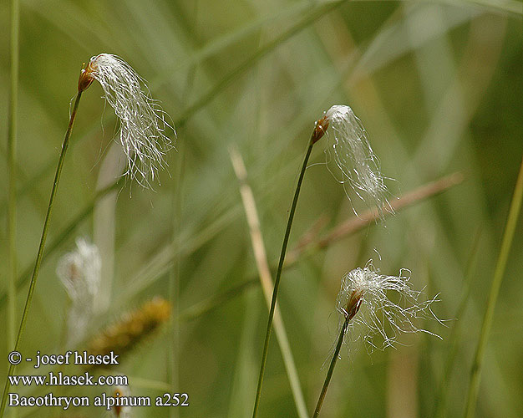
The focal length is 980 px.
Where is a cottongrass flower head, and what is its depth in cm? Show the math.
Position in the image: (132, 115)
Opposite edges: (102, 53), (159, 170)
Size in the image = sqrt((159 - 102)**2 + (170 - 53)**2) = 130 px
Real size ~ 1.9 cm
Depth = focal length * real size / size in the image = 980 * 1.9 / 130 = 14.3 cm
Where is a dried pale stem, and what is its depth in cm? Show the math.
Position in the image: (325, 243)
Opposite edges: (180, 316), (460, 173)
Size in the image = sqrt((460 - 180)**2 + (316 - 173)**2) = 314 px
Real size ~ 7.0 cm
Depth = focal length * real size / size in the image = 980 * 7.0 / 314 = 21.8 cm
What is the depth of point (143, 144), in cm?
14.6
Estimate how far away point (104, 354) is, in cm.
20.1
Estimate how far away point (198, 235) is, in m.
0.23
